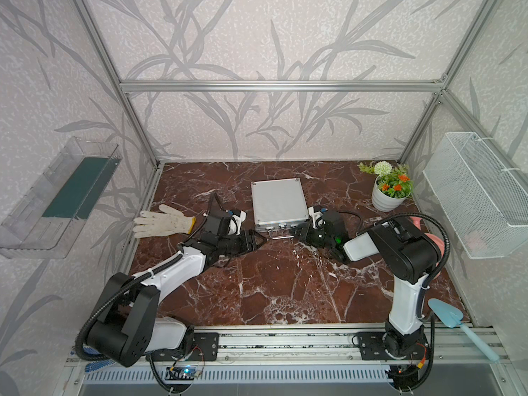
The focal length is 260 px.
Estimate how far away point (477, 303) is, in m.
0.845
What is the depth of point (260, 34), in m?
0.848
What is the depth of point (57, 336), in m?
0.708
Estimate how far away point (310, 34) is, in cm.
85.0
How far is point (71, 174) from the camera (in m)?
0.746
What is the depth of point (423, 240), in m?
0.556
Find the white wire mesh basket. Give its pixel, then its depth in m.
(499, 223), 0.619 m
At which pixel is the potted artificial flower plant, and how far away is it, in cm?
(393, 185), 93.8 cm
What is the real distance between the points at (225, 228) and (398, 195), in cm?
64.8
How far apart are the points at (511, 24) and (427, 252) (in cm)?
70.6
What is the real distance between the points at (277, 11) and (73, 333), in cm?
114.1
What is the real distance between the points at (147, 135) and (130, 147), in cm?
9.6
